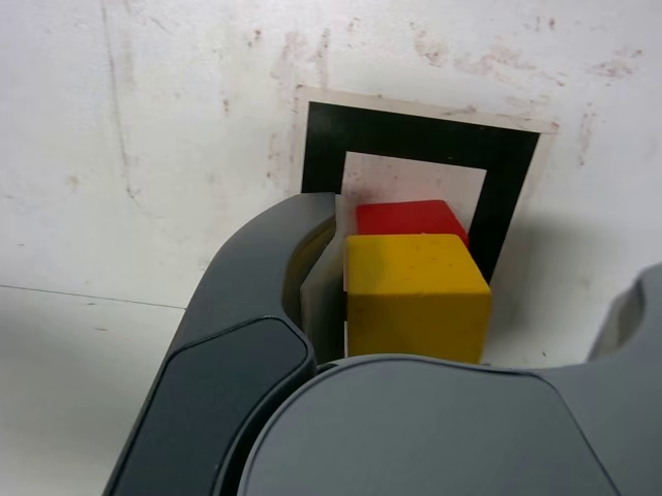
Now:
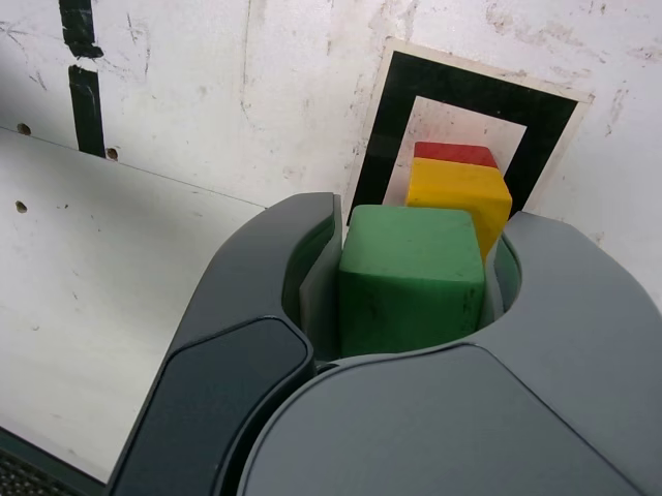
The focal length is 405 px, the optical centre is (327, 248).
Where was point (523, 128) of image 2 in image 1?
[483, 172]
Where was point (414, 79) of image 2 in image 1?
[340, 132]
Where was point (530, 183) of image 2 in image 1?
[500, 233]
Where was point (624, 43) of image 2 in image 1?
[581, 62]
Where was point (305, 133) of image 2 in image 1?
[217, 215]
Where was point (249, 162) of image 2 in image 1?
[153, 259]
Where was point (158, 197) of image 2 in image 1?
[45, 317]
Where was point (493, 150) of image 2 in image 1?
[451, 202]
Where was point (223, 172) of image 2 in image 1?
[123, 274]
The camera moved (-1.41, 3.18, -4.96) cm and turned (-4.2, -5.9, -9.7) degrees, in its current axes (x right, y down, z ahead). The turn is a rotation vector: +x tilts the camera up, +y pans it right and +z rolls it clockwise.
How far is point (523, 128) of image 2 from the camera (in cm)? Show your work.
Match in image 1: (483, 172)
Lens distortion: small
Without the rotation = (483, 172) rotated by (4.2, 5.9, 9.7) degrees = (550, 169)
Parallax in y = 169 - 128 = 41 px
Pixels from centre = 169 - 248 = -79 px
Depth = (focal length * move down - pixels from centre * move ahead) / parallax = (405 * 3.18 - (-79) * (-4.96)) / 41 = (1287.9 - 391.84) / 41 = 896.06 / 41 = 21.9 cm
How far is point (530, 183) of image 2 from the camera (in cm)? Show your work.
Match in image 1: (500, 233)
Lens distortion: small
Without the rotation = (500, 233) rotated by (4.2, 5.9, 9.7) degrees = (555, 236)
Parallax in y = 236 - 183 = 53 px
Pixels from centre = 236 - 248 = -12 px
Depth = (focal length * move down - pixels from centre * move ahead) / parallax = (405 * 3.18 - (-12) * (-4.96)) / 53 = (1287.9 - 59.52) / 53 = 1228.38 / 53 = 23.2 cm
